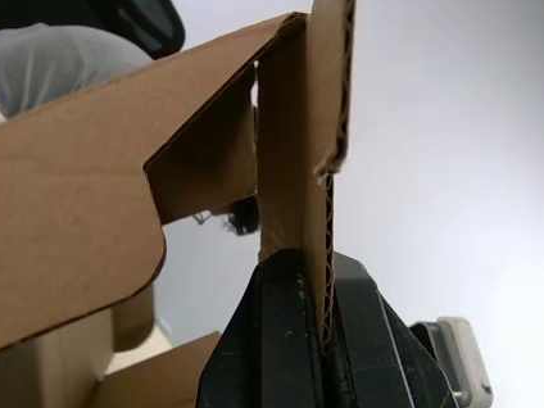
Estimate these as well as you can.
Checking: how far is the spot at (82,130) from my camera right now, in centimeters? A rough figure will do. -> 7 cm.
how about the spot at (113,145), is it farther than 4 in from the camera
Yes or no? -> No.
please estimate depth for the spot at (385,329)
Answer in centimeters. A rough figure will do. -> 7 cm.
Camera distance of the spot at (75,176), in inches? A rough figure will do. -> 3 in.
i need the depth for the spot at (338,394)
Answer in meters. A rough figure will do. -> 0.06 m.
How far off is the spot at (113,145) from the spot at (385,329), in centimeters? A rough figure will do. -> 4 cm.
